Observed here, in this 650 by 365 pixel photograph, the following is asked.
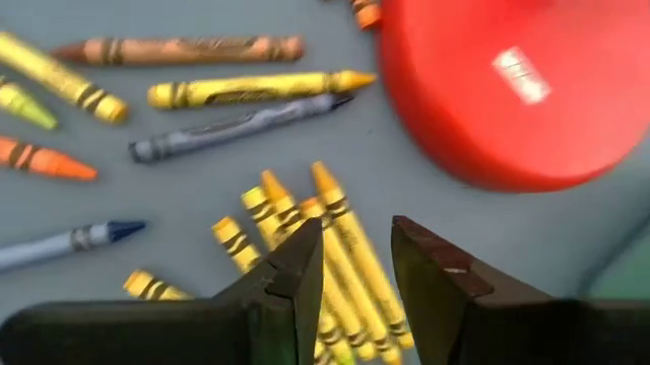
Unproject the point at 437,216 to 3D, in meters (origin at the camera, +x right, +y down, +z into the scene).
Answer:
(0.054, 0.016, 0.159)

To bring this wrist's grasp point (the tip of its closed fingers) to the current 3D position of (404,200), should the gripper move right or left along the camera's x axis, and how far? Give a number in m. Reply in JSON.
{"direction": "right", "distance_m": 0.026}

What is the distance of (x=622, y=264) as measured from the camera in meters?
0.171

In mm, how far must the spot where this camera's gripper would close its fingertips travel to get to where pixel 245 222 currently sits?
51

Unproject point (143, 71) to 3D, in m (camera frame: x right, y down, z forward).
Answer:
(-0.071, -0.043, 0.128)

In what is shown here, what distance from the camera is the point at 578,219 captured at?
18.1 cm

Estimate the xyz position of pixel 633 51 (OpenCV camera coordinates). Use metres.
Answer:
(0.147, -0.063, 0.157)

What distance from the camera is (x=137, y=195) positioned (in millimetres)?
126

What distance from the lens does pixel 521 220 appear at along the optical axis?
0.563 ft

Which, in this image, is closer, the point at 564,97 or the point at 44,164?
the point at 44,164

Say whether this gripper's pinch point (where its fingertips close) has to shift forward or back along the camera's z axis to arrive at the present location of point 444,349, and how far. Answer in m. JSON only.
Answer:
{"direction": "back", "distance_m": 0.040}

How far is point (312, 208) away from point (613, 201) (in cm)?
17.9

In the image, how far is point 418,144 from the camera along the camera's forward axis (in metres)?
0.154

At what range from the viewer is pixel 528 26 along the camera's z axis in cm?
14.2

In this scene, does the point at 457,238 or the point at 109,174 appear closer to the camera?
the point at 109,174

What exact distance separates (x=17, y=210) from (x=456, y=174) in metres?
0.176

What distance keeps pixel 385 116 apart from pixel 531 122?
0.204 ft

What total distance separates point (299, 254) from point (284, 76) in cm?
8.5

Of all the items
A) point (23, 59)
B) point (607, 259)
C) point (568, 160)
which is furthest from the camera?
point (607, 259)

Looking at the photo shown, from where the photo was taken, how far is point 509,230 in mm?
169

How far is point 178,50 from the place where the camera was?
12.5 cm

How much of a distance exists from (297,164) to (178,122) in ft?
0.165

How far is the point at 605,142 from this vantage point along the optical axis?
0.497 ft

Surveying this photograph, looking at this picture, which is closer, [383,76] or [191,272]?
[191,272]

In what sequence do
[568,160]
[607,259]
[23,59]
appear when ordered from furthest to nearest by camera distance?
[607,259] → [568,160] → [23,59]

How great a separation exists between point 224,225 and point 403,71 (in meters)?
0.096

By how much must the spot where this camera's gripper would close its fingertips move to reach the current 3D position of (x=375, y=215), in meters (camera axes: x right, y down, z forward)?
(0.012, -0.004, 0.042)
